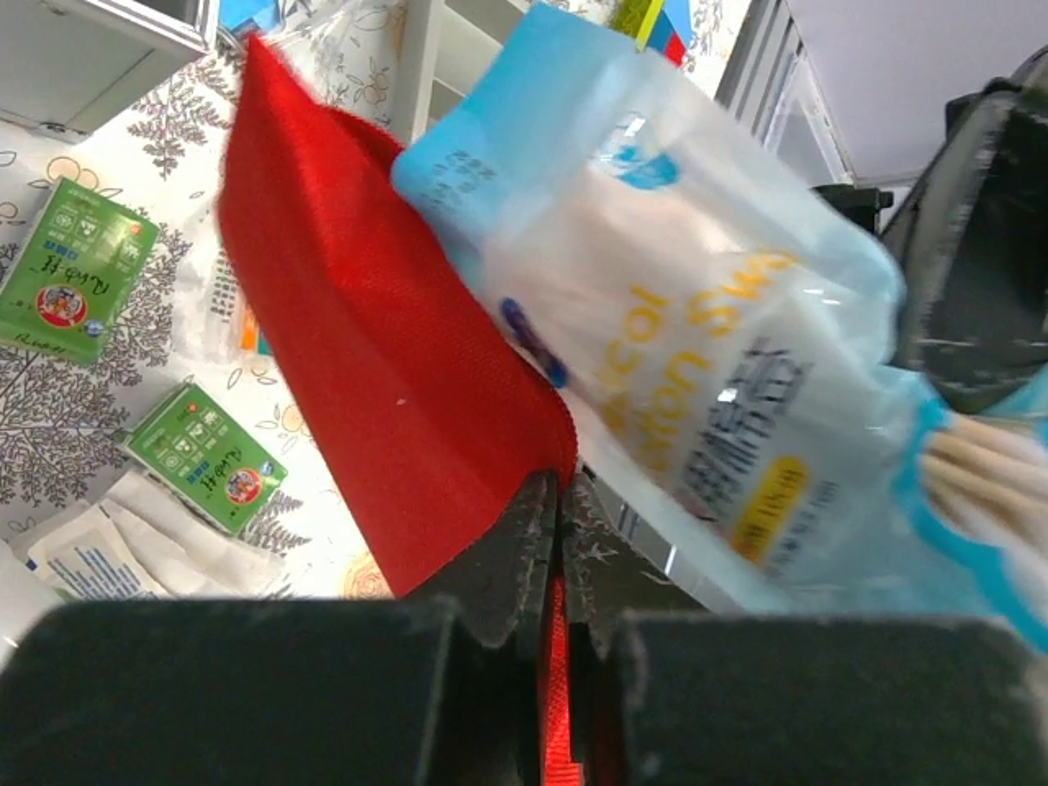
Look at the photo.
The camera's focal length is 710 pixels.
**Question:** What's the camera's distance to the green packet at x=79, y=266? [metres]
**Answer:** Roughly 0.25m.

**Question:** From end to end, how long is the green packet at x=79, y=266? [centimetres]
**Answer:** Roughly 6cm at its longest.

